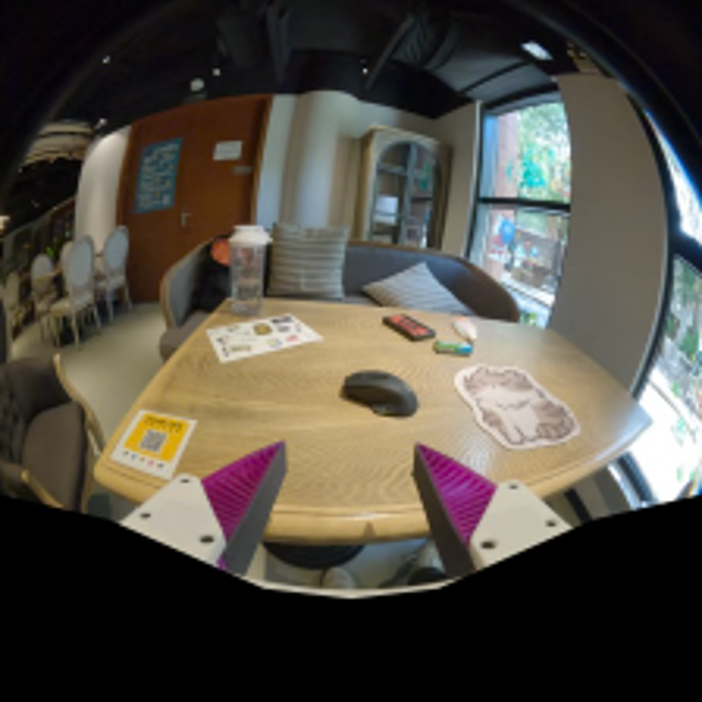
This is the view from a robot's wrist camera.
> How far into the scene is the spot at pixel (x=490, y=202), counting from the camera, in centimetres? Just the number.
181.2
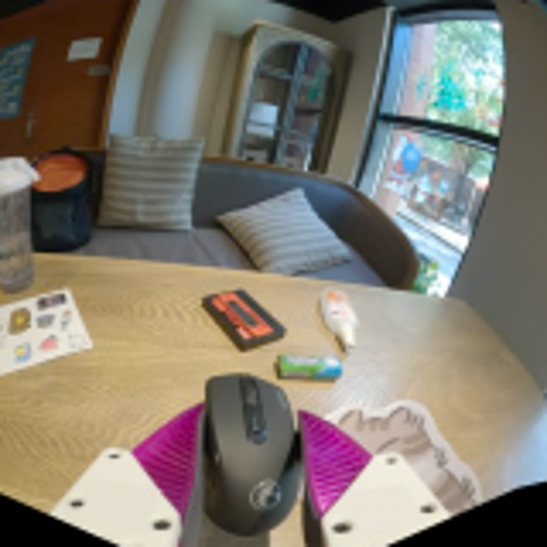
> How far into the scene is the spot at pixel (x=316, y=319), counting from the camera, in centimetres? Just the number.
51.5
